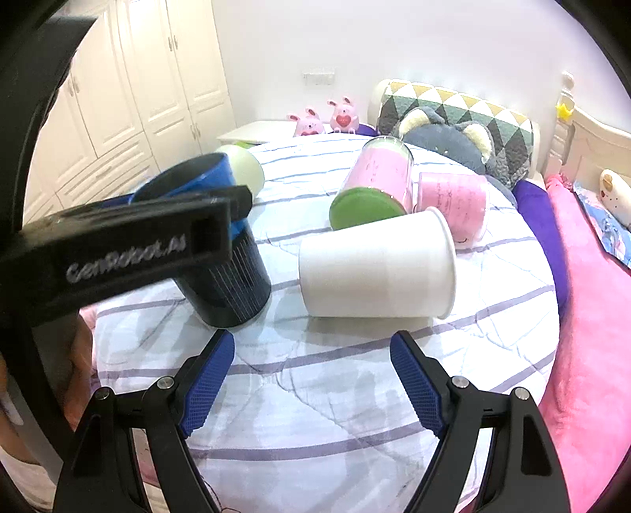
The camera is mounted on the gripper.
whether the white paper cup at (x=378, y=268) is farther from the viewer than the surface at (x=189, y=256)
Yes.

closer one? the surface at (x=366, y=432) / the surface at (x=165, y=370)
The surface at (x=366, y=432).

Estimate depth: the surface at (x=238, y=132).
142.7cm.

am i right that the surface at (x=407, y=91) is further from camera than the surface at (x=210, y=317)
Yes.

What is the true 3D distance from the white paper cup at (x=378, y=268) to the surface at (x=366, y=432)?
9.1cm.

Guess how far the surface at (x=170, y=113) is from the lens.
130.4cm.

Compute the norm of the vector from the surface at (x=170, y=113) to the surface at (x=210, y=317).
193.1cm.

